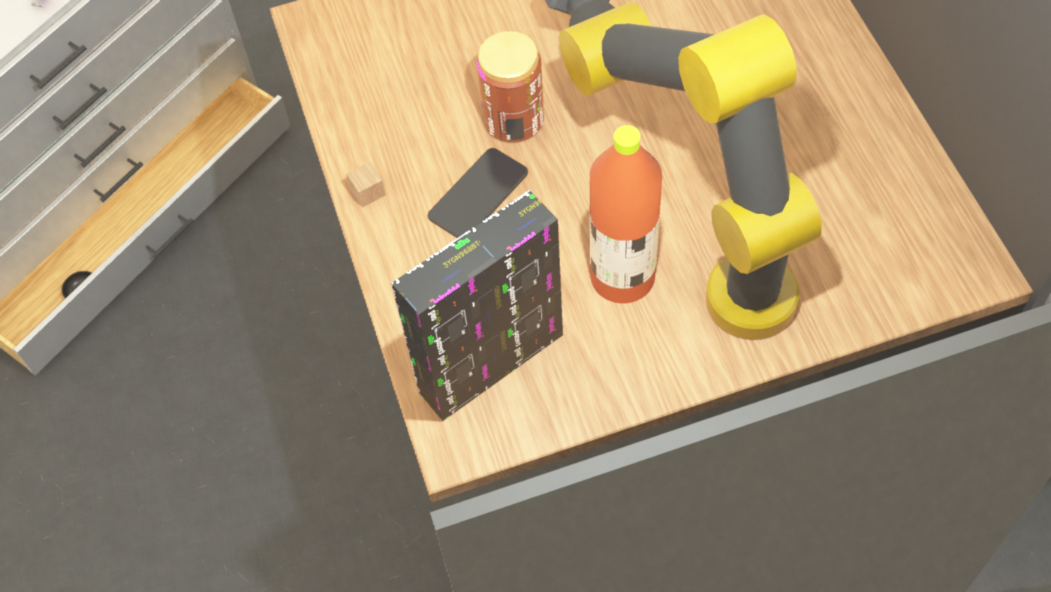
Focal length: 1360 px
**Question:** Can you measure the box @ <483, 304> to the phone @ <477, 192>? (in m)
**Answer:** 0.36

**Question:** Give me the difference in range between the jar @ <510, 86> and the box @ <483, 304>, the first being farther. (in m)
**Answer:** 0.26

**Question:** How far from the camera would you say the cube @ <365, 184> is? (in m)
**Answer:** 1.89

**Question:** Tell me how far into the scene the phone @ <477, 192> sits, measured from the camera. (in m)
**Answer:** 1.91

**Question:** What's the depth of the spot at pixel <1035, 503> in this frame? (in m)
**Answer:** 2.58

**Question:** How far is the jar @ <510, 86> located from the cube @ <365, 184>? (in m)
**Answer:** 0.24

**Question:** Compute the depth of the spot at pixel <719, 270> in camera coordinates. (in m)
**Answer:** 1.80

